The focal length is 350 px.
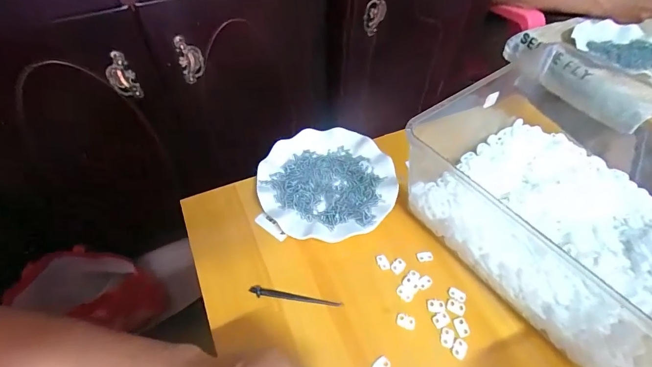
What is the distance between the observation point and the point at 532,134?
0.515 metres

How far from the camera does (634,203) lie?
0.436m

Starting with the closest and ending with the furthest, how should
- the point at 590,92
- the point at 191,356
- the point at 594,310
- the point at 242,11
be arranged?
the point at 191,356
the point at 594,310
the point at 242,11
the point at 590,92

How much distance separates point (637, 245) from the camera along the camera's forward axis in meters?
0.403

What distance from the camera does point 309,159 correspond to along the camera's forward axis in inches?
19.79

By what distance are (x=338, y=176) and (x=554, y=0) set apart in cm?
72.5

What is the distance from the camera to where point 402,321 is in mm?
377

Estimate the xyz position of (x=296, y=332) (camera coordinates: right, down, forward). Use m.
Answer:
(-0.031, 0.158, 0.369)

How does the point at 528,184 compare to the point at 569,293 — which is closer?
the point at 569,293

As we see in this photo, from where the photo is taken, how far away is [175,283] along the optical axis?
36.42 inches

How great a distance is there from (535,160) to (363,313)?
12.62 inches

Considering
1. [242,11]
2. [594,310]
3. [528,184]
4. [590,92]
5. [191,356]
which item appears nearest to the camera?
[191,356]

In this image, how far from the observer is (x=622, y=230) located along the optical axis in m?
0.423

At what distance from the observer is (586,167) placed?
47.1cm

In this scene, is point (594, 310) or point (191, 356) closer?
point (191, 356)

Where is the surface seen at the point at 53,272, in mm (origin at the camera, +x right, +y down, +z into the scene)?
(-562, 184, 721)

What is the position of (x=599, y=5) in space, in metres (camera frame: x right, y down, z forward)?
(0.601, -0.391, 0.768)

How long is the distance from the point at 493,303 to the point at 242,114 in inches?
22.97

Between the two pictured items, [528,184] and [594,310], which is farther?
[528,184]

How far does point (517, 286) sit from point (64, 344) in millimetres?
426

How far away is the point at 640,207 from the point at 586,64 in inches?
14.11

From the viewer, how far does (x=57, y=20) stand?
49.6cm

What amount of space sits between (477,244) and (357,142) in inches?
8.47
